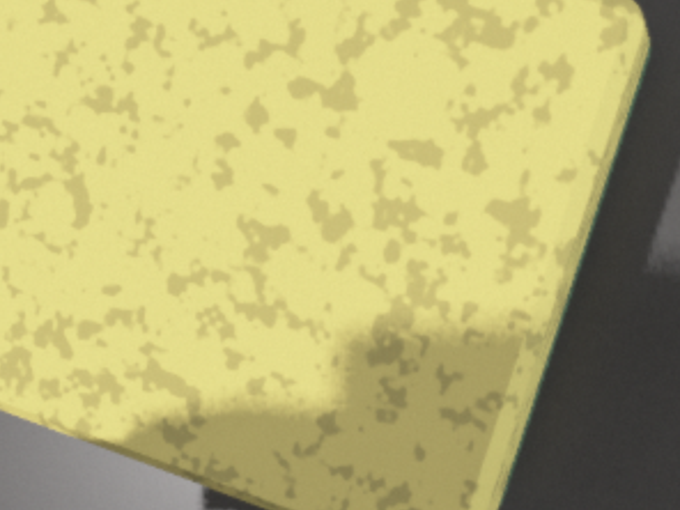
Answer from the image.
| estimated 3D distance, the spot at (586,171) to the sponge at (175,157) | 51 mm. |
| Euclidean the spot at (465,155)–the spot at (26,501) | 100 mm. |
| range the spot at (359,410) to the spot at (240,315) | 19 mm. |
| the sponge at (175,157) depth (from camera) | 142 mm. |
